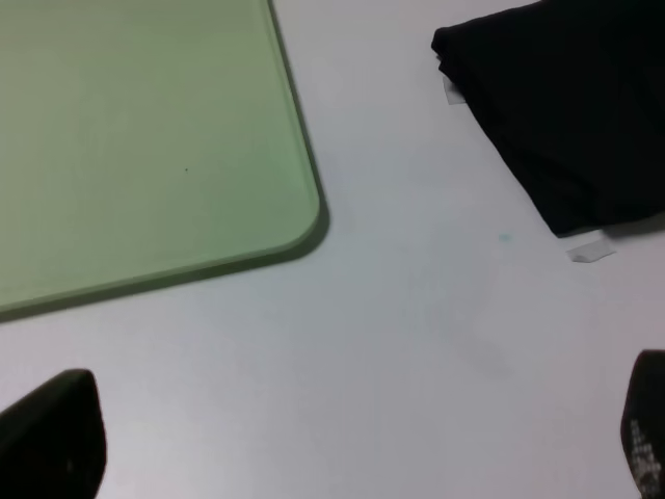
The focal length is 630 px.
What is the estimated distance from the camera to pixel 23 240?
422 millimetres

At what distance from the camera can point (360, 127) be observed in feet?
1.530

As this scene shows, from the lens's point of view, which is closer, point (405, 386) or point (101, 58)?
point (405, 386)

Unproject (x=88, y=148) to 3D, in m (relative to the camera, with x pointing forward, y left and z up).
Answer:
(0.460, 0.175, 0.071)

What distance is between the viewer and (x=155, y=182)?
44.2 centimetres

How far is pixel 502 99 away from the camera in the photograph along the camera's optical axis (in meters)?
0.445

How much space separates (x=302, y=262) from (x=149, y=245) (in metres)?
0.102

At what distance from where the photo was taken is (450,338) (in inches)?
14.92

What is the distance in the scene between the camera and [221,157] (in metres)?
0.452

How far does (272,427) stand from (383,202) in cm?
16.7

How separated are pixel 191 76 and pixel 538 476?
36.9cm

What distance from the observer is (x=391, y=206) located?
0.429m

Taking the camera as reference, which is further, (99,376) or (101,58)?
(101,58)

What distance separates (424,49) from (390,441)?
0.309 m

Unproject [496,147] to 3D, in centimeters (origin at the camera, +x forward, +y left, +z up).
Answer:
(44.6, -11.6, 7.0)

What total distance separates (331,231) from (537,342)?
0.479 feet

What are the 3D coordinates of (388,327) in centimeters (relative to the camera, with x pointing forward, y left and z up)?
(38.4, -3.5, -5.0)

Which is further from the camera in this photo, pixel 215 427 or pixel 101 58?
pixel 101 58

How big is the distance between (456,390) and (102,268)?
0.234 meters

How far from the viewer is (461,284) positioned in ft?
1.303

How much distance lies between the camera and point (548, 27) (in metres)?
0.470
